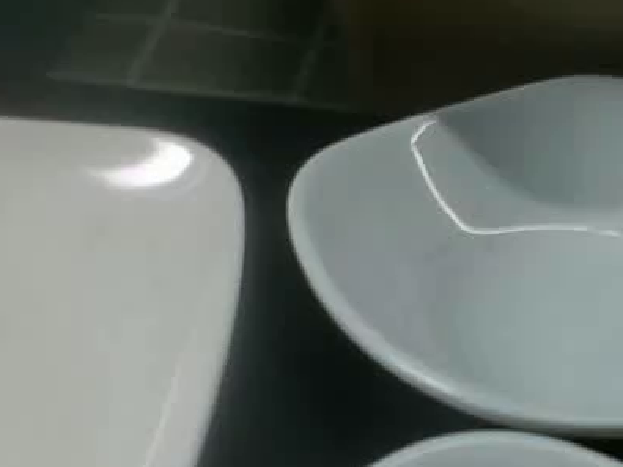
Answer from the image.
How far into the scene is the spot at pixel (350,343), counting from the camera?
0.318 meters.
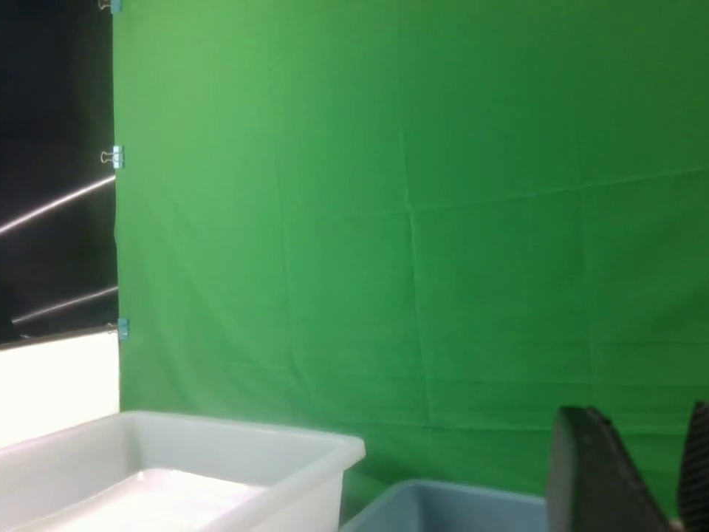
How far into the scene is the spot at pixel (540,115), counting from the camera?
0.693 meters.
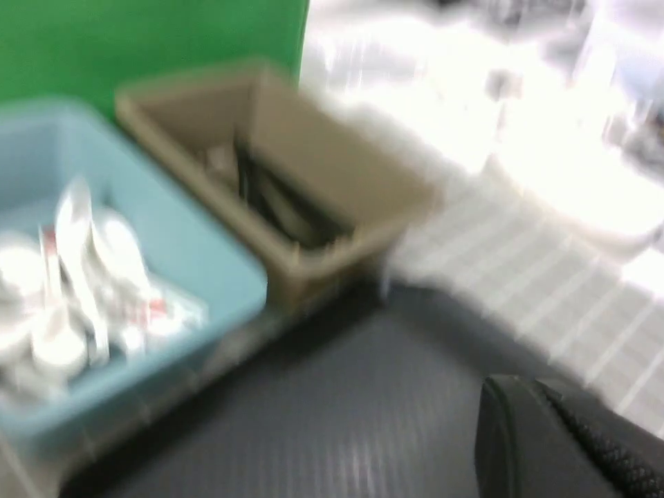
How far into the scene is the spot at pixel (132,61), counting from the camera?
0.621 meters.
